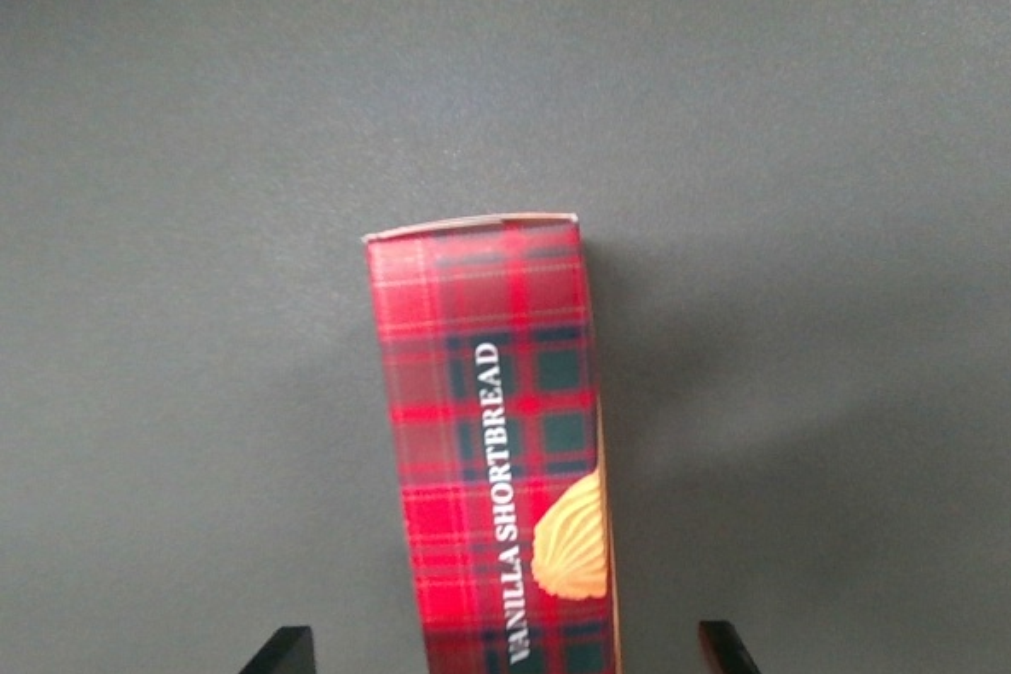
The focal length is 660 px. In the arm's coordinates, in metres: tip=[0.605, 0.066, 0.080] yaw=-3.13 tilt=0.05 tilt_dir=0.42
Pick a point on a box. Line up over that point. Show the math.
Box: at (483, 306)
Going straight down, the gripper lands at: (501, 628)
Gap right in the image ≈ 0.001 m
Gap up in the image ≈ 0.079 m
Image right, in the arm's axes = (cos(yaw), sin(yaw)) = (cos(-3.13), sin(-3.13)) = (-1.000, -0.012)
Image up, in the arm's axes = (-sin(yaw), cos(yaw)) = (0.012, -1.000)
Move = gap right × image right + gap up × image up = 0.001 × (-1.000, -0.012) + 0.079 × (0.012, -1.000) = (0.000, -0.079) m
Goal = tip + move = (0.605, 0.066) + (0.000, -0.079) = (0.605, -0.013) m
Length of the move = √(0.000² + (-0.079)²) = 0.079 m
Already lined up (within 0.02 m)? 0.079 ≥ 0.02, so no
